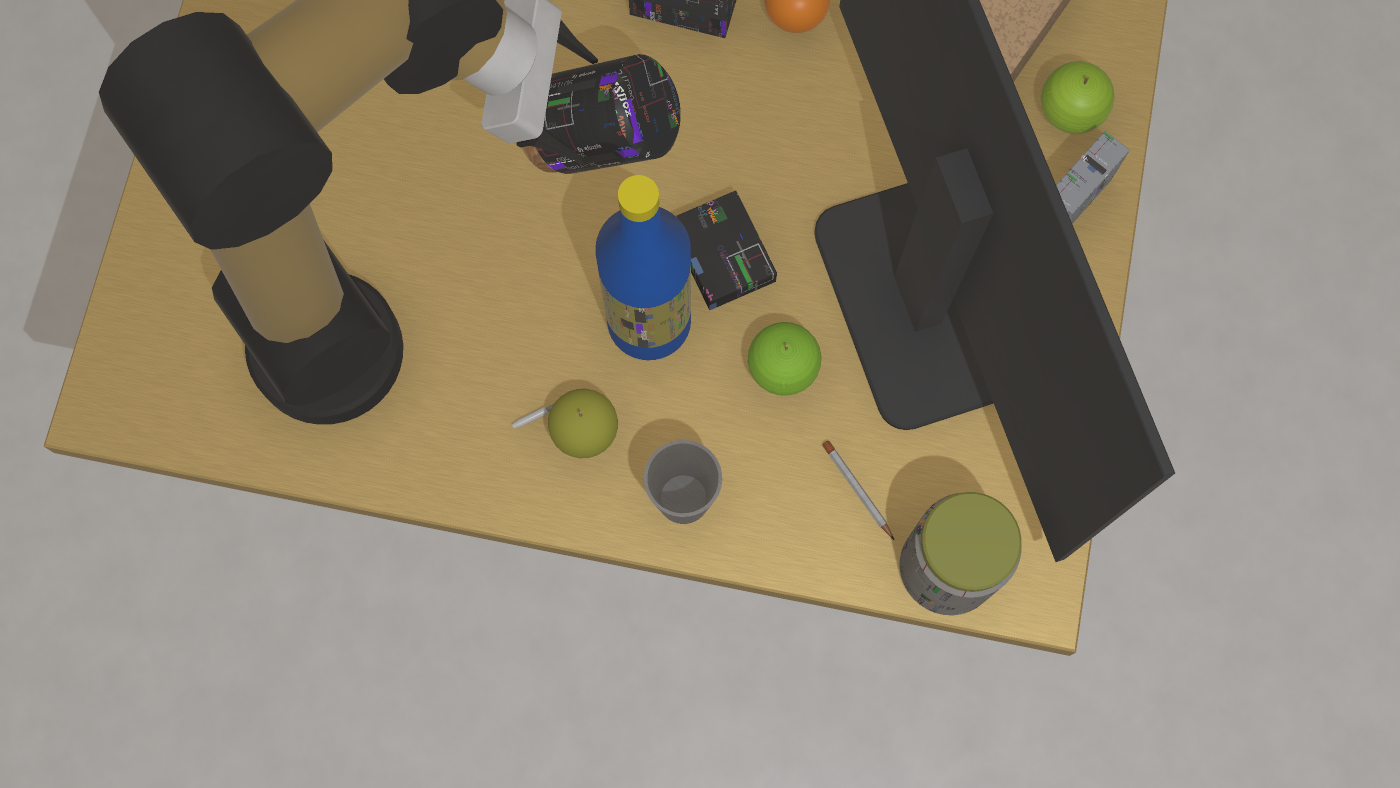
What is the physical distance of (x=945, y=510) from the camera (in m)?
1.328

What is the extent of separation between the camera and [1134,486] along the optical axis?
3.677 ft

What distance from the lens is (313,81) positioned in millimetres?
1098

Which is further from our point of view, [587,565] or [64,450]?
[587,565]

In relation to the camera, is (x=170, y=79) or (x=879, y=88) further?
(x=879, y=88)

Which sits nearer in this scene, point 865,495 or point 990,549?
point 990,549

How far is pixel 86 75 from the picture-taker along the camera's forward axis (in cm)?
234.8

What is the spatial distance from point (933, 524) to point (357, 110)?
2.195ft

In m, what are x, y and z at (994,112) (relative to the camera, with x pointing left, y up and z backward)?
(-0.206, 0.197, -1.165)

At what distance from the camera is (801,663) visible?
2.136 meters

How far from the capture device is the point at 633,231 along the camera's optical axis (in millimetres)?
1251

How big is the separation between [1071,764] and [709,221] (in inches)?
38.52

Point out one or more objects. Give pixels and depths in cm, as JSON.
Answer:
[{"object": "pencil", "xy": [857, 487], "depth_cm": 146.1}, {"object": "jar", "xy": [609, 115], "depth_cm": 136.0}]

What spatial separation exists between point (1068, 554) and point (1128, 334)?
0.973m

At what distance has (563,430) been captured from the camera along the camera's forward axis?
56.23 inches

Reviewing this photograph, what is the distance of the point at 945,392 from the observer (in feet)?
4.858

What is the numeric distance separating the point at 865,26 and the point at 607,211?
0.948 ft

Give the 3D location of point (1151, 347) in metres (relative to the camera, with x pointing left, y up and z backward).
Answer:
(-0.608, 0.063, -2.248)
